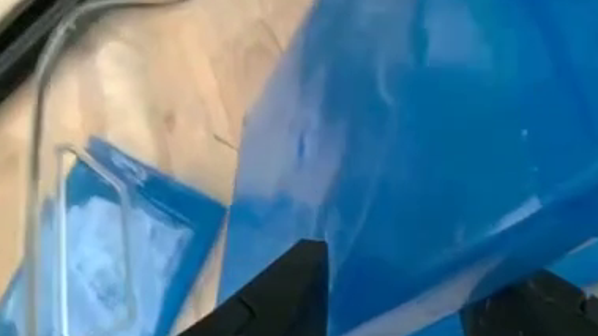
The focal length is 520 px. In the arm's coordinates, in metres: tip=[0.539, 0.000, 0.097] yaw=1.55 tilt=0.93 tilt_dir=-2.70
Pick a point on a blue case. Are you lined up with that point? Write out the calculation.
Blue case: pixel (122, 311)
Spot straight below the gripper: (393, 251)
Offset right in the picture ≈ -0.190 m
Offset up in the picture ≈ 0.014 m (measured parallel to the ground, though from here the point appears below the landing spot)
Picture right, in the arm's axes = (cos(yaw), sin(yaw)) = (cos(1.55), sin(1.55)) = (0.021, 1.000)
Picture up, in the arm's axes = (-sin(yaw), cos(yaw)) = (-1.000, 0.021)
Move = offset right × picture right + offset up × picture up = -0.190 × (0.021, 1.000) + 0.014 × (-1.000, 0.021) = (-0.018, -0.190) m
New position = tip + move = (0.539, 0.000) + (-0.018, -0.190) = (0.521, -0.190) m
Length of the move = √((-0.018)² + (-0.190)²) = 0.191 m
Lined up (within 0.02 m)? 0.191 ≥ 0.02, so no
